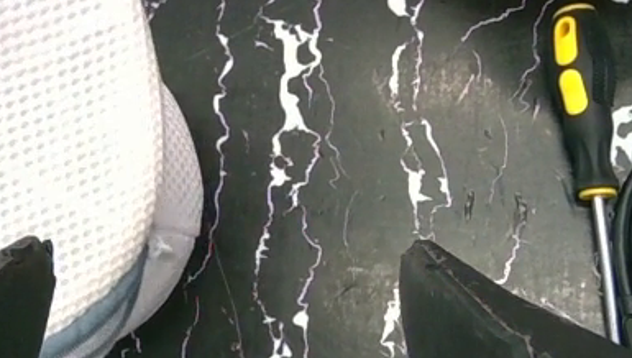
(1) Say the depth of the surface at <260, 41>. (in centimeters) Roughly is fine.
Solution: approx. 37 cm
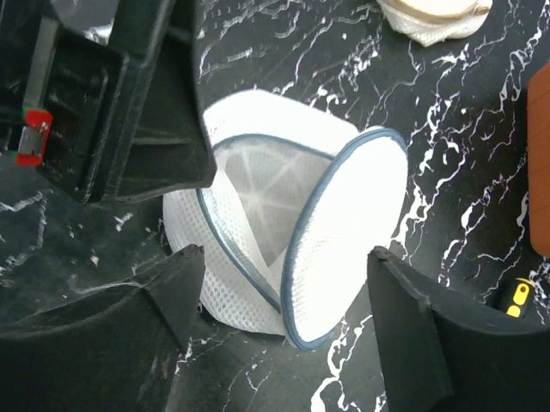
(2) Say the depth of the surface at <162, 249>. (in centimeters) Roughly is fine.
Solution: approx. 30 cm
